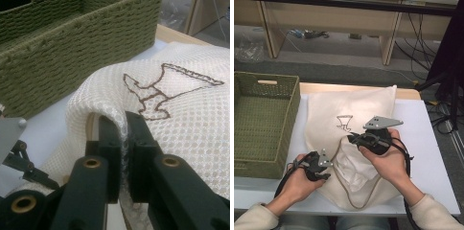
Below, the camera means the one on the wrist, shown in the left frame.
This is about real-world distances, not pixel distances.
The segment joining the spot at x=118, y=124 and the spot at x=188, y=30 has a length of 67.5 inches.
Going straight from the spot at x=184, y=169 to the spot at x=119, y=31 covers 12.9 inches.
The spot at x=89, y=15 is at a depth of 11.8 inches.
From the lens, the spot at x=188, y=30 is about 62.6 inches away.
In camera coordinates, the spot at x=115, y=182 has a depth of 3.2 inches.
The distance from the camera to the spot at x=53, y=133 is 11.9 inches.
